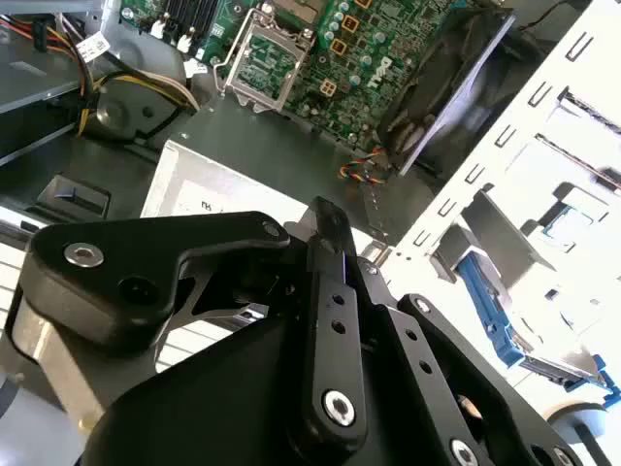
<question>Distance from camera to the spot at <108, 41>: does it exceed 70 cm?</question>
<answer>No.</answer>
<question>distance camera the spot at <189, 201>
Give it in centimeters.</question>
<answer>~22.1 cm.</answer>
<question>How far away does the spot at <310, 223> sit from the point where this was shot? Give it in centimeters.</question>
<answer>~14.3 cm.</answer>
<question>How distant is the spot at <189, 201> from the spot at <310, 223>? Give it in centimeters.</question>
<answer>~10.6 cm.</answer>
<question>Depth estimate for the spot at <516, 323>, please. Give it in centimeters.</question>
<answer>~31.2 cm.</answer>
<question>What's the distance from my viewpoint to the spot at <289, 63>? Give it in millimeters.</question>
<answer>~312 mm.</answer>
